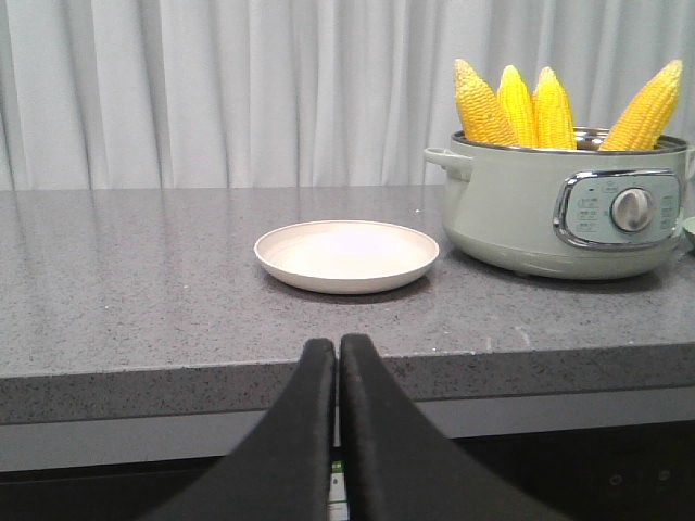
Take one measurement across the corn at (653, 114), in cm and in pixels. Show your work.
Physical span ≈ 4.4 cm
Edges: (632, 99), (666, 124)
Apparent span = √((666 − 632)² + (124 − 99)²) = 42 px
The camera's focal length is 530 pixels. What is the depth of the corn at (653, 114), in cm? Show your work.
Depth = focal length × physical span / apparent span = 530 × 4.4 / 42 = 55.5 cm
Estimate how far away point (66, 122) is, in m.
0.941
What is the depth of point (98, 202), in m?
0.875
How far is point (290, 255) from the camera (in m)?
0.594
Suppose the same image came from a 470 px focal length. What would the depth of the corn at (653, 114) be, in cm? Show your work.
Depth = focal length × physical span / apparent span = 470 × 4.4 / 42 = 49.2 cm
